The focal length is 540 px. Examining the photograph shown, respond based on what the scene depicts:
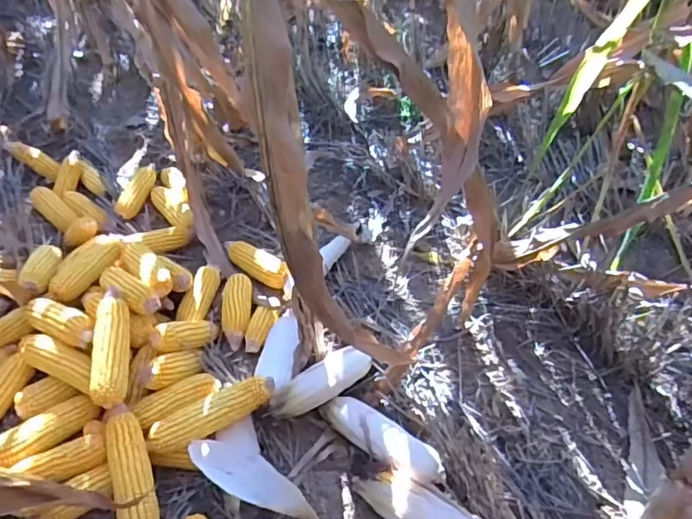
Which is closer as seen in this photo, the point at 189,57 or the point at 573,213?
the point at 189,57

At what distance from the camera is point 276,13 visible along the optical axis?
50.4 cm

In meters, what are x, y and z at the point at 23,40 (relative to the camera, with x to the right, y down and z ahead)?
(-1.168, -0.793, 1.983)

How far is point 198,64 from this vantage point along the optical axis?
1.03 metres

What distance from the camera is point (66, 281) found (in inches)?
41.09

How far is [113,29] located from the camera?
181.4 centimetres

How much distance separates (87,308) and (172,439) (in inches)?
12.33

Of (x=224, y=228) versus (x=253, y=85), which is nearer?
(x=253, y=85)

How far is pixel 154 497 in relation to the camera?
0.79 m

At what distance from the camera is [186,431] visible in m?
0.84

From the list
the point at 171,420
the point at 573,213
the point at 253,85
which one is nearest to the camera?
the point at 253,85

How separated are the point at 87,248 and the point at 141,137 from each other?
58.2 cm

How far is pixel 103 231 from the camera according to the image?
47.60 inches

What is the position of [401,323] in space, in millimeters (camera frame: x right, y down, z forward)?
(107, 122, 1027)

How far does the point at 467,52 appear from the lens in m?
0.68

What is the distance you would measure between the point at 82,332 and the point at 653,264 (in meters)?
1.13

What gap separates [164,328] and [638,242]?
1.01m

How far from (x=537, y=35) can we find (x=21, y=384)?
181.4 cm

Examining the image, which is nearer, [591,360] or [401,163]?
[591,360]

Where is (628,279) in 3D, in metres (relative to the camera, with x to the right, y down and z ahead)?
(0.513, 0.035, 0.967)

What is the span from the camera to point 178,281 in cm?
105.2

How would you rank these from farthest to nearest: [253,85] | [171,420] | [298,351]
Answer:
[298,351] > [171,420] > [253,85]

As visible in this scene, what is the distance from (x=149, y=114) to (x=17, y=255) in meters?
0.68
